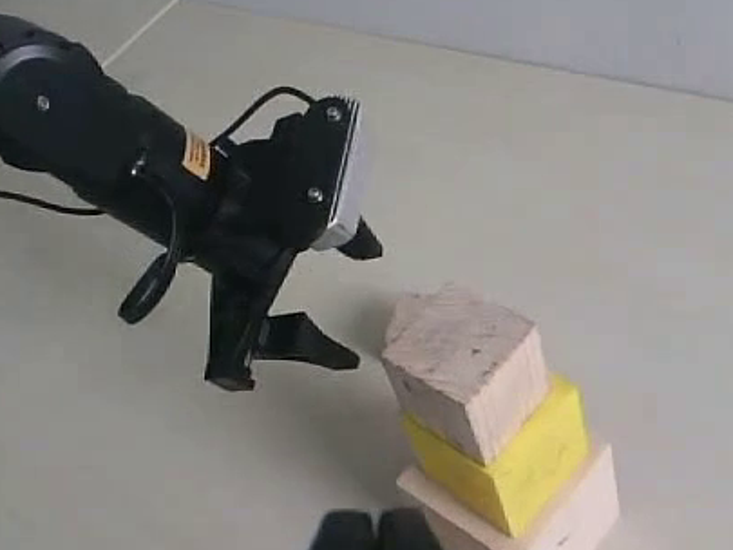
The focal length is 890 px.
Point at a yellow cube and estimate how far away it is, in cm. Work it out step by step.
Location: (505, 491)
Edges: (439, 480), (589, 441)
Size in the image = √((589 - 439)² + (480 - 441)²) = 155 px
Real size ≈ 7.8 cm
Distance from the camera = focal length · real size / size in the image = 890 · 7.8 / 155 = 44.8 cm
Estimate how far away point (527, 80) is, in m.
0.784
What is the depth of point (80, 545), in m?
0.615
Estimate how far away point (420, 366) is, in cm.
38.0
